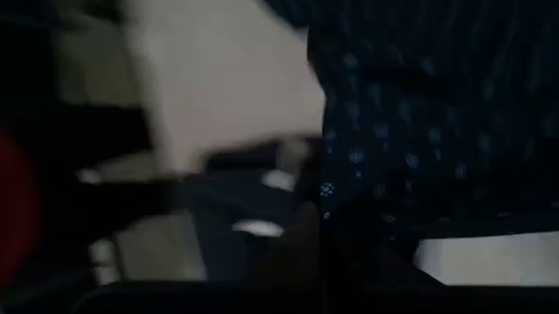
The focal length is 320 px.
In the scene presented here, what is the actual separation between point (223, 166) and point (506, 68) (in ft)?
0.682

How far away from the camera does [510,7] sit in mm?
173

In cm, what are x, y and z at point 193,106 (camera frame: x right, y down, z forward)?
(-8.1, -4.8, 30.0)

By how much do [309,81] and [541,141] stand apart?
0.483 ft

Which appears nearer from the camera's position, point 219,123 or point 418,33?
point 418,33

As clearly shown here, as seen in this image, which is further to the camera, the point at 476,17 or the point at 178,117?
the point at 178,117

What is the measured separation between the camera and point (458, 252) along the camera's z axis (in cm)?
19.5

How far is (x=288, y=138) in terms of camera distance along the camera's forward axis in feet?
0.814

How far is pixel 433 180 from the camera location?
0.191m

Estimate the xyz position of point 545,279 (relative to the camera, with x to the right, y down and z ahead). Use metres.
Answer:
(0.152, 0.070, 0.172)

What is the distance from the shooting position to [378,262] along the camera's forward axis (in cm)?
6.3

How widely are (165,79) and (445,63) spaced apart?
253 millimetres

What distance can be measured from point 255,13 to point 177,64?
98 millimetres

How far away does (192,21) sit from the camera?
294mm

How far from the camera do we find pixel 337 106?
217 millimetres

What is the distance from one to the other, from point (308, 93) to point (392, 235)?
0.383ft

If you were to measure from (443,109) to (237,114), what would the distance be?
161mm

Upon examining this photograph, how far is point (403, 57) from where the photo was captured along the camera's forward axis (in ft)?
0.660

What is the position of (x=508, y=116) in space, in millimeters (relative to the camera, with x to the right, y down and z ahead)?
(129, -23, 173)

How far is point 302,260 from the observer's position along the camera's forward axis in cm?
6.4
